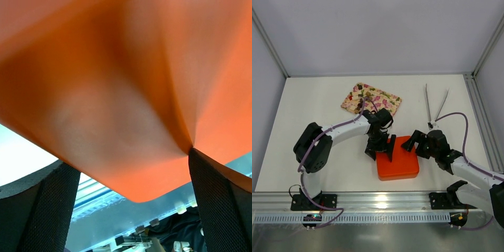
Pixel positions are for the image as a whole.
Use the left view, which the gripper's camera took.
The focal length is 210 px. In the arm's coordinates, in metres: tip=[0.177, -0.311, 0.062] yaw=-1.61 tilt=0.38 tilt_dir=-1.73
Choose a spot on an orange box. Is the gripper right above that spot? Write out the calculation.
Orange box: at (129, 78)
Going straight down, the gripper lands at: (134, 152)
Error right in the picture ≈ -0.005 m
Error up in the picture ≈ 0.075 m
Picture right, in the arm's axes = (cos(yaw), sin(yaw)) = (cos(-1.61), sin(-1.61)) = (-0.039, -0.999)
Picture up, in the arm's axes = (-sin(yaw), cos(yaw)) = (0.999, -0.039)
Move = error right × picture right + error up × picture up = -0.005 × (-0.039, -0.999) + 0.075 × (0.999, -0.039) = (0.075, 0.002) m
Target = tip + move = (0.177, -0.311) + (0.075, 0.002) = (0.252, -0.309) m
Distance to move = √(0.075² + 0.002²) = 0.075 m
Lined up (within 0.02 m)? 0.075 ≥ 0.02, so no
